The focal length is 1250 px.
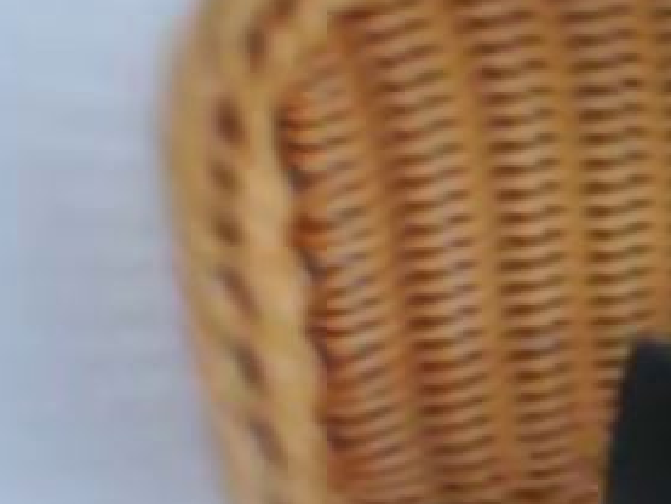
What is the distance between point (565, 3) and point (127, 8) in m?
0.09

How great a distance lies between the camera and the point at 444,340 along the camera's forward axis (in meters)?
0.28

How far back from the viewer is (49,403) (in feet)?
0.89

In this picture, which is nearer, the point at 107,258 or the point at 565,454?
the point at 107,258

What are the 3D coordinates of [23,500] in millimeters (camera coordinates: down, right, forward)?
(55, -69, 276)

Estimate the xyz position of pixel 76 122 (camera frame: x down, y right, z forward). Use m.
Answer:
(-0.027, -0.053, 0.252)

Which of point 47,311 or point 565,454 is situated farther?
point 565,454

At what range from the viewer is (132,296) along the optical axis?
0.884 feet

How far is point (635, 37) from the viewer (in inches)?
10.83

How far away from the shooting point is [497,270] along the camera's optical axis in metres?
0.28

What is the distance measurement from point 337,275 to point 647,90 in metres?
0.08

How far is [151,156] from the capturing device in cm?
26.0

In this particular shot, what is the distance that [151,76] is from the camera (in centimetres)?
25.4

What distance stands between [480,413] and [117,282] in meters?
0.09

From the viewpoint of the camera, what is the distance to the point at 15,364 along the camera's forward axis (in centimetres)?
26.5

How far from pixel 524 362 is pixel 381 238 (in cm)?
4.9

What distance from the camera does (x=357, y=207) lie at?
264 millimetres

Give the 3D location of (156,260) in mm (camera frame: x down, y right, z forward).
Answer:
(2, -39, 268)

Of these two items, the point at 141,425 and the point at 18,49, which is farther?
the point at 141,425
